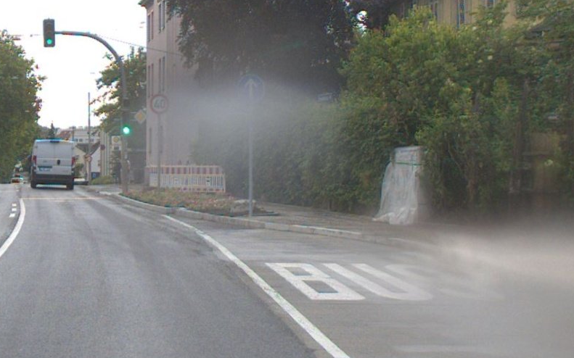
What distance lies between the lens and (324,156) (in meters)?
28.6

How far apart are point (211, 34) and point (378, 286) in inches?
1330

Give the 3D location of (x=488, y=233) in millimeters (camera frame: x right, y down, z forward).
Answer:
(3376, 874, 20506)

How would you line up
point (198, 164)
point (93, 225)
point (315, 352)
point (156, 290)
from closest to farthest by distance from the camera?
1. point (315, 352)
2. point (156, 290)
3. point (93, 225)
4. point (198, 164)

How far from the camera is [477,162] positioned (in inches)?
889

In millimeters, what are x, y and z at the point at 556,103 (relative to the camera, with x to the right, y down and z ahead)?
(4719, -1277, 21400)

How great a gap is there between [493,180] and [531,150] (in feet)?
4.01

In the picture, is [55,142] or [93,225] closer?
[93,225]

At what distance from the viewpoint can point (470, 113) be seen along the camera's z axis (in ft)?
75.0

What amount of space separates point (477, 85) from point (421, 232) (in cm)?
494

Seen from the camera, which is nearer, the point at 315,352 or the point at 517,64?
the point at 315,352

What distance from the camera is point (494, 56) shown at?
24934 mm

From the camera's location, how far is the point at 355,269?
50.8 ft

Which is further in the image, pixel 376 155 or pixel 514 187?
pixel 376 155

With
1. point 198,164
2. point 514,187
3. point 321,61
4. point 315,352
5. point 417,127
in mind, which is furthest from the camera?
point 198,164

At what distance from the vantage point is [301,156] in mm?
31067

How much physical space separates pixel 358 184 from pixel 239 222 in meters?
3.66

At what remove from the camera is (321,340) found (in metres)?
9.55

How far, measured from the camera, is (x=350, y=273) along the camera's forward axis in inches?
588

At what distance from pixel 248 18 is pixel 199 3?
329cm

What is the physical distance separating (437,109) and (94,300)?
13.2 meters

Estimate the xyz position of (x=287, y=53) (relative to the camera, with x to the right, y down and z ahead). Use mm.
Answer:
(-11, -4312, 42316)

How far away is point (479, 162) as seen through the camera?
2262 centimetres
